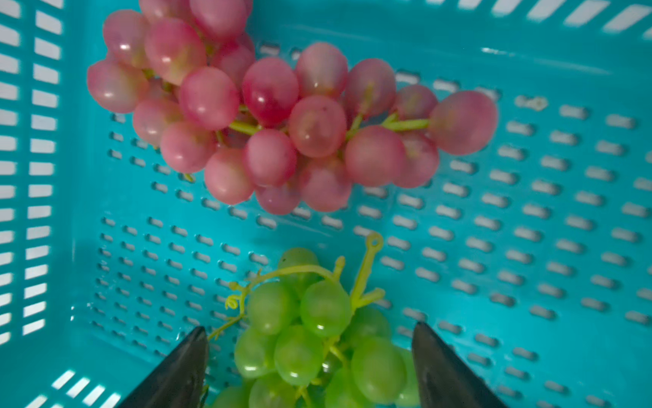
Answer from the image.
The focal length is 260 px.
The teal basket at 542,239 or the surface at 230,322: which one is nearer the camera?
Answer: the teal basket at 542,239
If I drew a straight line from the teal basket at 542,239 to the surface at 230,322, how long would it be? A rough figure will do.
Answer: 0.15 m
What's the camera's distance to the surface at 549,39? A rough figure will do.
Answer: 0.09 m
please estimate depth for the surface at 47,223
A rough figure will do.
Answer: 0.13 m
